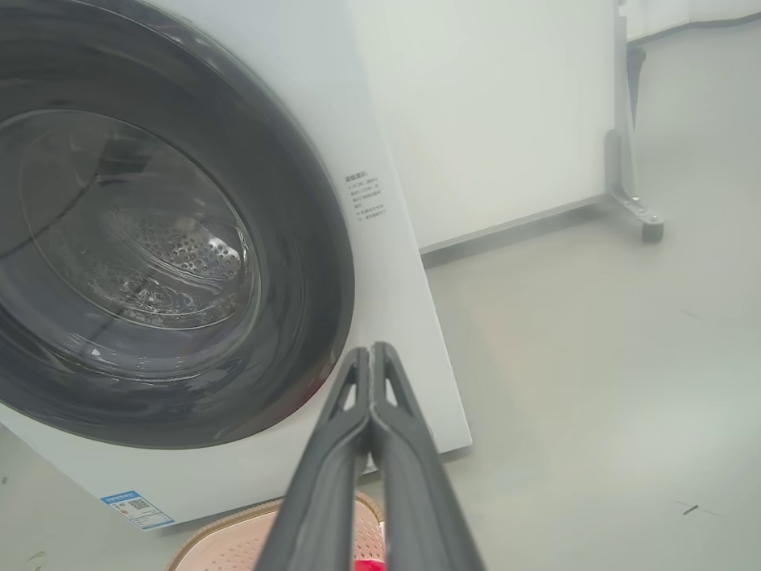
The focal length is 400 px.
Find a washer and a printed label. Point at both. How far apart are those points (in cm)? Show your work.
Washer: at (135, 246), depth: about 43.5 cm
Printed label: at (361, 184), depth: about 35.7 cm
Difference across the image: about 25.3 cm
Depth difference = 43.5 - 35.7 = 7.8 cm
Straight-line distance = sqrt(difference across the image^2 + depth difference^2) = sqrt(25.3^2 + 7.8^2) = 26.5 cm
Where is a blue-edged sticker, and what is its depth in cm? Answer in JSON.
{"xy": [128, 502], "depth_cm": 59.4}
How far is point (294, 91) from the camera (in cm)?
31.3
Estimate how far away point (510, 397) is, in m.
0.653
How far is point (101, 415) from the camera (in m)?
0.443
